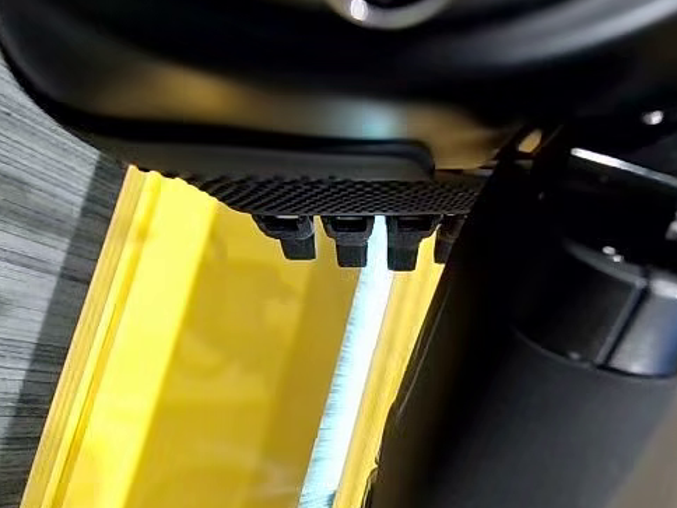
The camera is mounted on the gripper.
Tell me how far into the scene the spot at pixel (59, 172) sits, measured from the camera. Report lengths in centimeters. 63.8
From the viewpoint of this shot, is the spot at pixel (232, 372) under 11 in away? no
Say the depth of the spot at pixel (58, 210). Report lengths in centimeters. 64.1
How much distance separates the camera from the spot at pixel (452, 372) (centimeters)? 6.9
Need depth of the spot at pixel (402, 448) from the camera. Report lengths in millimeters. 79
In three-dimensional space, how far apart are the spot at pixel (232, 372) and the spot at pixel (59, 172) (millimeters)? 367
